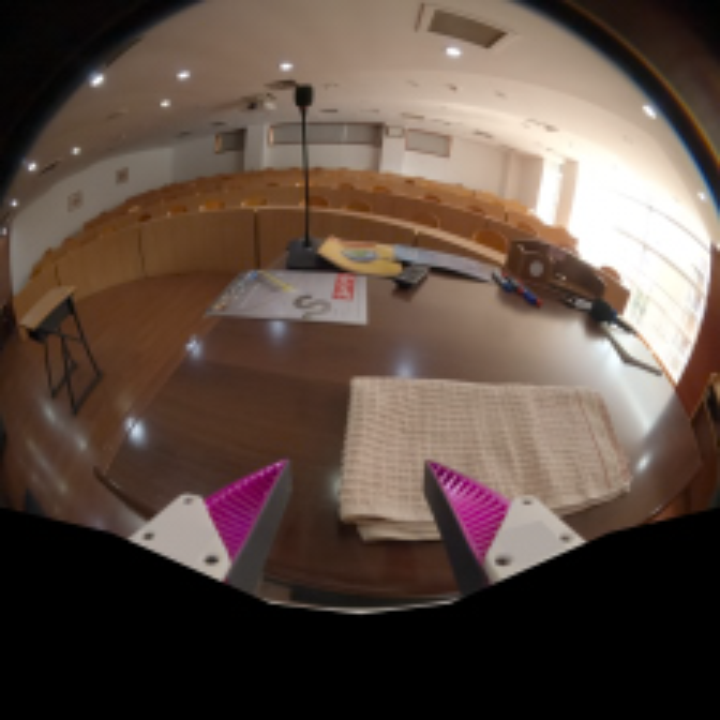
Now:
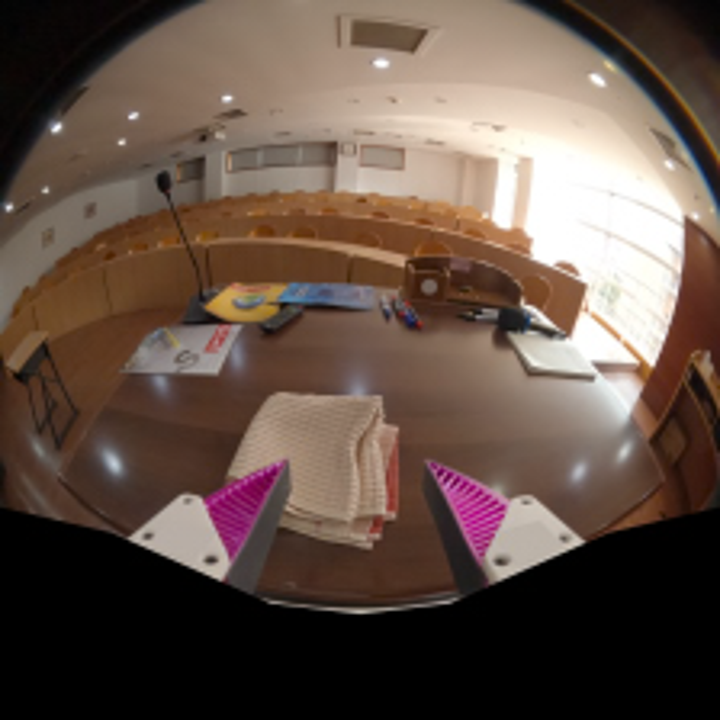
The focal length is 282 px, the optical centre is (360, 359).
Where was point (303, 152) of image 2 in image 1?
[348, 131]
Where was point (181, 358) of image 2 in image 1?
[303, 303]
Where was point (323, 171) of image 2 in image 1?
[368, 151]
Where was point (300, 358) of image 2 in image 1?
[454, 318]
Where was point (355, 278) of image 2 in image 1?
hidden
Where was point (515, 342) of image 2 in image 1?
[611, 333]
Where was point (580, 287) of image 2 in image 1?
[624, 293]
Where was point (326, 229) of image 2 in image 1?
[378, 207]
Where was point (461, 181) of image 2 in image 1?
[505, 175]
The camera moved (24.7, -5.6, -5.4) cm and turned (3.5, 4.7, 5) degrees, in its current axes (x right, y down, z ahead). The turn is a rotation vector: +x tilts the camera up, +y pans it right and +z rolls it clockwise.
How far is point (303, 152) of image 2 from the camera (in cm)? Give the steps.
Same point in image 1: (348, 131)
Lens distortion: too large to triangulate
Estimated depth ≈ 543.6 cm
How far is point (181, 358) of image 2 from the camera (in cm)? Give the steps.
Same point in image 1: (303, 303)
Lens distortion: too large to triangulate
Estimated depth ≈ 52.7 cm
